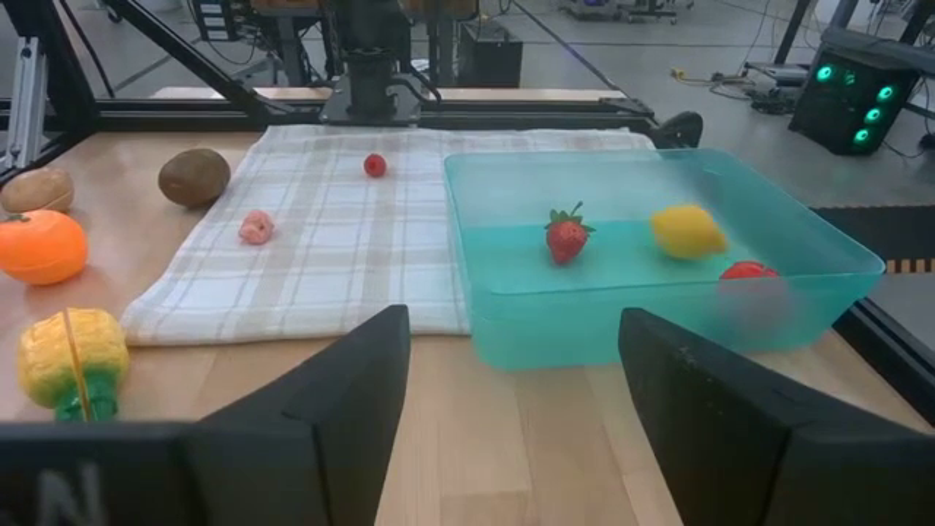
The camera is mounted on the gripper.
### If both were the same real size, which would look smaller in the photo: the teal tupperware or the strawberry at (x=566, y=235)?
the strawberry

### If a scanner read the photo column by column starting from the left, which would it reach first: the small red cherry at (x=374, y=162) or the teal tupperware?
the small red cherry

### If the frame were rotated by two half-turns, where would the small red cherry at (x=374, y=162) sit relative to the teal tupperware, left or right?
left

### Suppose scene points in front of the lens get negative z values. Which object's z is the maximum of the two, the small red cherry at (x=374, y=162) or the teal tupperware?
the teal tupperware

